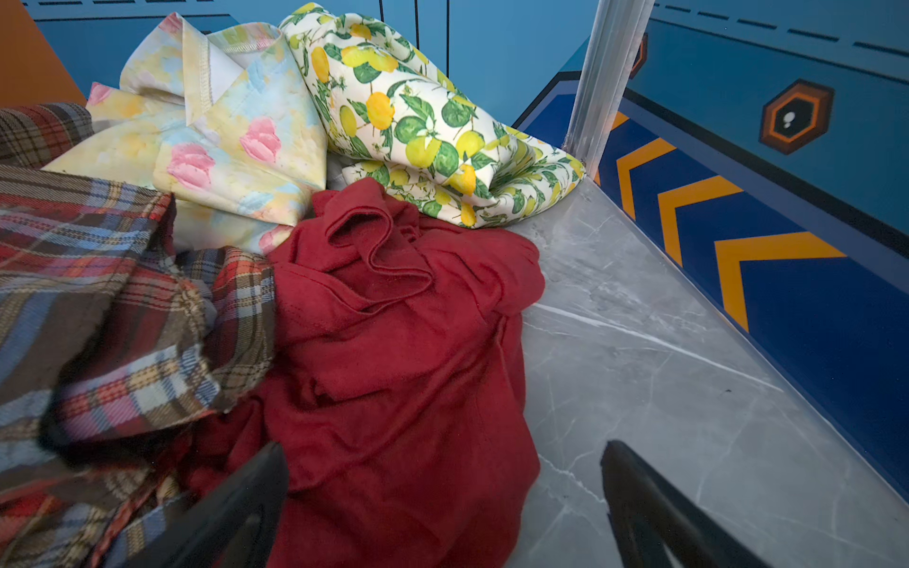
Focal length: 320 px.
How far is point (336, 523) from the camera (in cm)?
14.8
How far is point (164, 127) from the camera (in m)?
0.270
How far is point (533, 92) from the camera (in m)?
0.431
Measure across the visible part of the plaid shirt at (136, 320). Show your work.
Physical size: about 16.6 cm
Opposite edges: (136, 187), (136, 510)
Apparent size = 510 - 187 = 323 px
